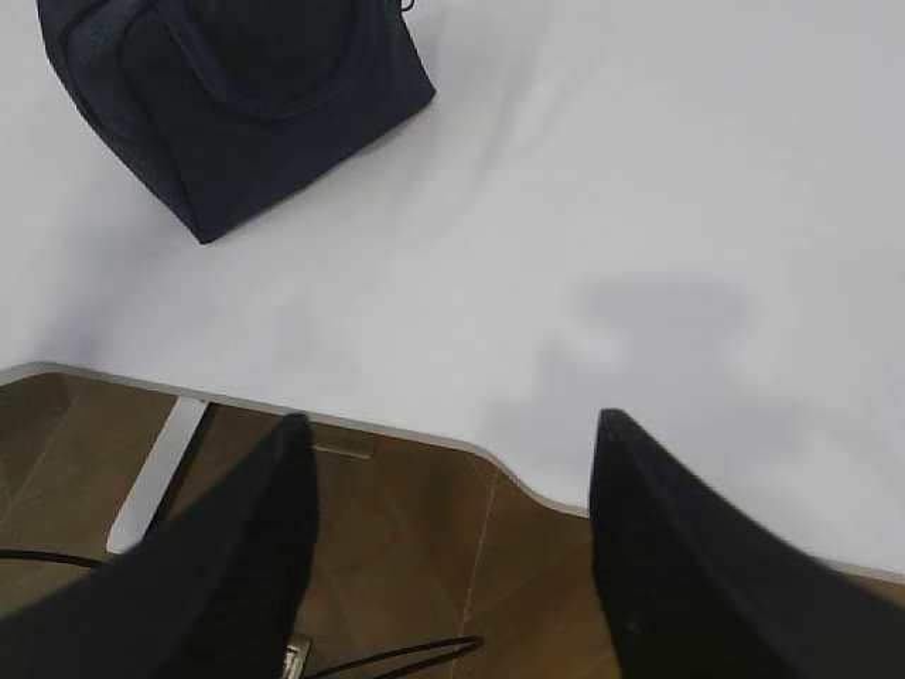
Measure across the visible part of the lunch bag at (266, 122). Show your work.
True size ≈ 23.0 cm
Opposite edges: (86, 122), (403, 122)
Size in the image = 403 - 86 = 317 px
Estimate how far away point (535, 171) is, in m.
0.540
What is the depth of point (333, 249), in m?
0.523
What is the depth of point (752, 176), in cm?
51.0
